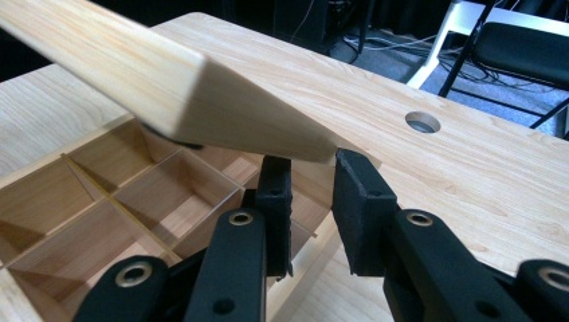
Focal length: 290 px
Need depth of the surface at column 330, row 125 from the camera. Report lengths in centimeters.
Roughly 40.3 cm.

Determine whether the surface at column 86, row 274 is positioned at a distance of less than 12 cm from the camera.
Nope.

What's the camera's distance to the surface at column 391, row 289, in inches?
Looks like 2.8 in.

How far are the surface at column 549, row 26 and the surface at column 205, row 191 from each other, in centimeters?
That's roughly 171.9 cm.

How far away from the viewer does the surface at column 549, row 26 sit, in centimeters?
Roughly 128.4 cm.

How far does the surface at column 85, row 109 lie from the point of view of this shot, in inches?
About 15.9 in from the camera.

